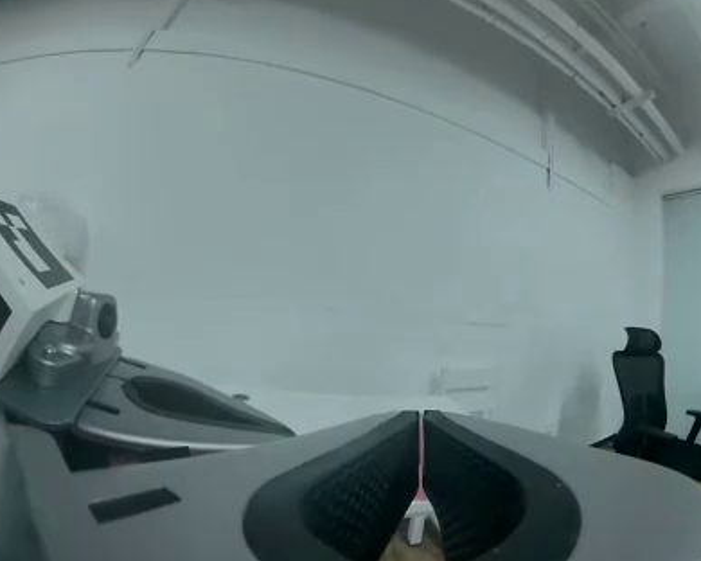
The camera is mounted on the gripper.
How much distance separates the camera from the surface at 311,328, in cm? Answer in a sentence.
The z-distance from the camera to the surface at 311,328 is 112.9 centimeters.

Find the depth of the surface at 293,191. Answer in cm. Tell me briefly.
The surface at 293,191 sits 111.2 centimeters from the camera.

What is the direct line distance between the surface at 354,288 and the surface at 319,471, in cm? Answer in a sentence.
From the surface at 354,288 to the surface at 319,471 it is 108.5 centimeters.

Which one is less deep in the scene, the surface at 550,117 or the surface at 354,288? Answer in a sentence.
Between the surface at 550,117 and the surface at 354,288, the one closer to the camera is the surface at 354,288.

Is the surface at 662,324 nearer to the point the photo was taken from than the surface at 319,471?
No

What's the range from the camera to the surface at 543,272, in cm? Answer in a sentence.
In this image, the depth of the surface at 543,272 is roughly 130.8 centimeters.

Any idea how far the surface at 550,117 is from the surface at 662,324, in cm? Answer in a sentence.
The distance of the surface at 550,117 from the surface at 662,324 is about 188.3 centimeters.

